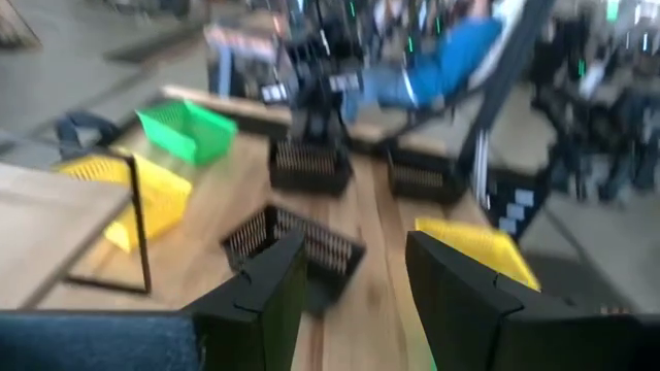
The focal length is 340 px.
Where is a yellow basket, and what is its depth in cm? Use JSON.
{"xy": [487, 245], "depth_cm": 53.0}
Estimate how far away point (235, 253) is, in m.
0.407
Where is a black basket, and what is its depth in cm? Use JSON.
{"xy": [335, 254], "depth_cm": 46.3}
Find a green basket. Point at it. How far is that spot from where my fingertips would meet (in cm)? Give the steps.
Where the fingertips would meet: at (363, 246), depth ≈ 11.0 cm
Green basket: at (193, 144), depth ≈ 59.7 cm
Ahead = object depth - fingertip depth = 59.7 - 11.0 = 48.7 cm
Right of the fingertips ≈ -25.9 cm
Down from the fingertips ≈ -9.8 cm
Straight-line distance = √(ahead² + right² + down²) = √(48.7² + (-25.9)² + (-9.8)²) = 56.0 cm
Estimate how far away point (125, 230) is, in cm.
40.1
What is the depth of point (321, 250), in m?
0.473
